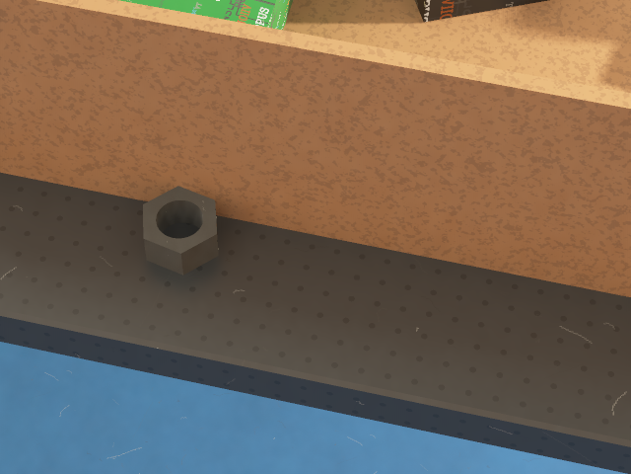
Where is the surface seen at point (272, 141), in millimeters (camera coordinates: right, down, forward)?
(-18, -40, 579)

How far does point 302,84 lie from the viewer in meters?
0.546

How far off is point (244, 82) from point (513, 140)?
0.109 m

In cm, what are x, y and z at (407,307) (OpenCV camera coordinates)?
(4.0, 3.1, 60.5)

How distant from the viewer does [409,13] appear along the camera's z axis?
0.704 metres

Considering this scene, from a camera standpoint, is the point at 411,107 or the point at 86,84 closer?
the point at 411,107

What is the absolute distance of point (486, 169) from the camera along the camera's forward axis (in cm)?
56.2

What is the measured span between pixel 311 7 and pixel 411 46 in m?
0.057

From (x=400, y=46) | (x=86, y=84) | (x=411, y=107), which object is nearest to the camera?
(x=411, y=107)

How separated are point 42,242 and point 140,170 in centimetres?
5.5

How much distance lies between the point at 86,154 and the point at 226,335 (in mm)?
104

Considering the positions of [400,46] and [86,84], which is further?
[400,46]

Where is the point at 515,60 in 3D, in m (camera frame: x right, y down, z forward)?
(0.099, -0.087, 0.686)

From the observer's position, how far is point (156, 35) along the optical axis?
542 mm

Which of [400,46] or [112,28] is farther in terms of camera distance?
[400,46]

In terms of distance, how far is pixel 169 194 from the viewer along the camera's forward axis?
61.7 centimetres

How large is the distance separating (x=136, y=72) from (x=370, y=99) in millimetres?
97

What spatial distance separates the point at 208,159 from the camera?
599 millimetres

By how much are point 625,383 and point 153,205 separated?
0.716 ft

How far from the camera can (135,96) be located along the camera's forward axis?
576 mm

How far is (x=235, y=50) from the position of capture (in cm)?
53.9

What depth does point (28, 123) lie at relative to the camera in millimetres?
608

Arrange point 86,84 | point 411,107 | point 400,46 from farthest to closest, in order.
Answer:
point 400,46 → point 86,84 → point 411,107
